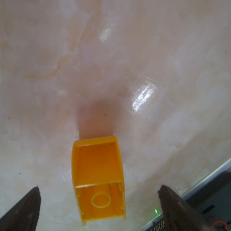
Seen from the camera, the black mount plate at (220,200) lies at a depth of 5.7 inches.
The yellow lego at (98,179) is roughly 1.2 inches across.
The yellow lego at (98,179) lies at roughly 3.3 inches from the camera.
